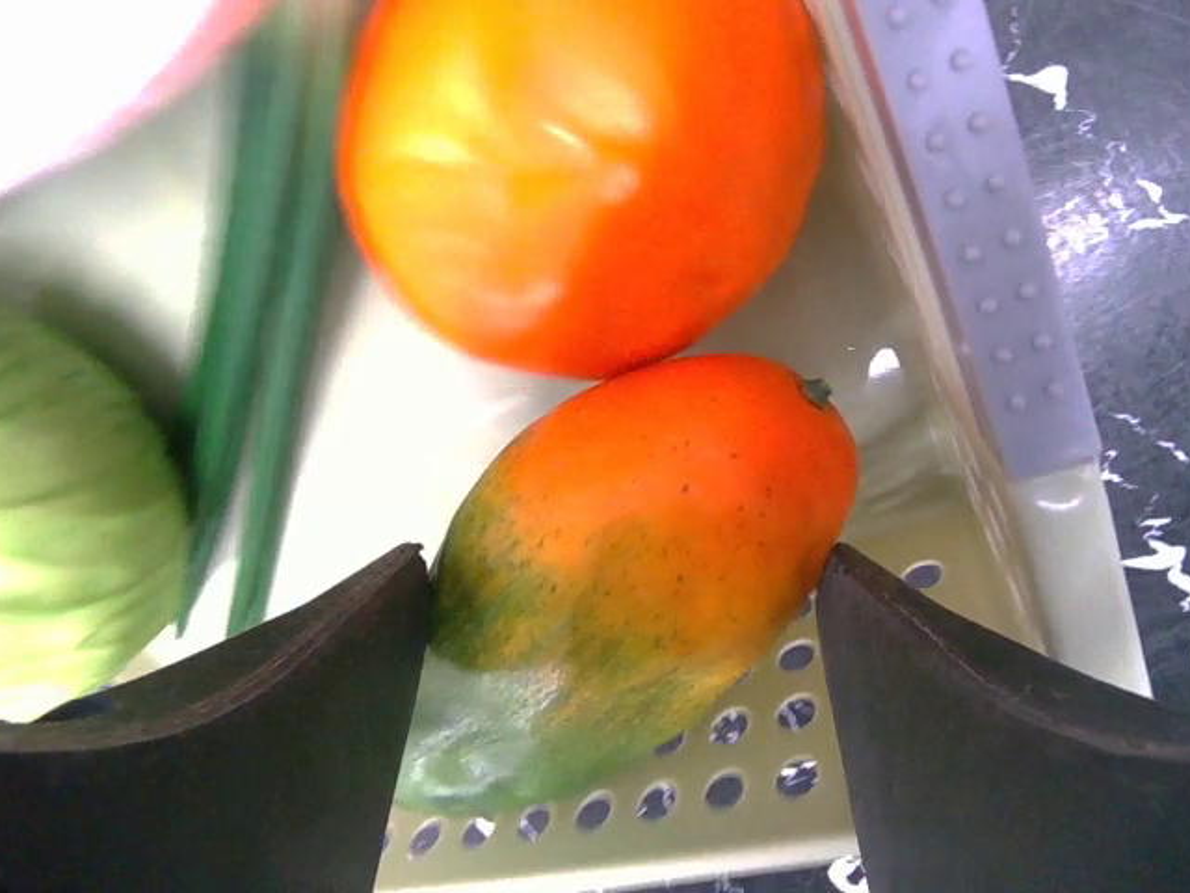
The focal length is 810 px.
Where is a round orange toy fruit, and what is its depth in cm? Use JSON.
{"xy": [581, 149], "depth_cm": 11.3}
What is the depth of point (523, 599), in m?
0.127
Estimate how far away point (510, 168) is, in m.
0.116
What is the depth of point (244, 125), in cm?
17.4
